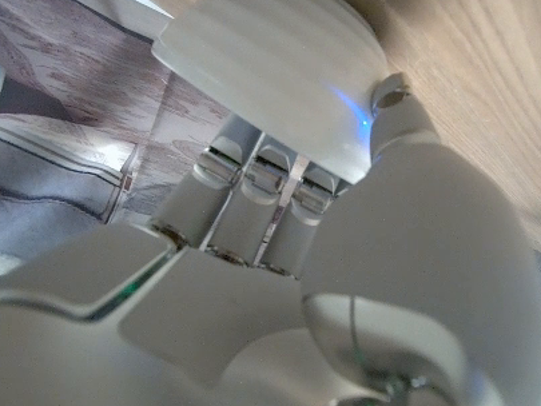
Find the distance between pixel (x=16, y=58) and the camera. Report lengths in cm. A rough figure will do. The camera is 37 centimetres from pixel (x=16, y=58).
Given pixel (x=465, y=99) and pixel (x=46, y=163), return the one closer to the camera. I'd say pixel (x=465, y=99).
I want to know how far pixel (x=469, y=35) is from the camera. Report lengths in cm. A rough figure will do. Somewhere near 11 centimetres.
Given 26 centimetres, is pixel (x=134, y=214) nearer the camera than that? Reply YES or NO. NO
Pixel (x=522, y=128) and pixel (x=170, y=163): which is further from the camera? Pixel (x=170, y=163) is the more distant one.
Find the distance between pixel (x=134, y=214) and pixel (x=170, y=163). Report lengths in cm. A rough figure will do. Approximately 9 centimetres.
Straight-line distance, pixel (x=469, y=35) to pixel (x=16, y=58) (cm)? A rough figure will do. Approximately 45 centimetres.
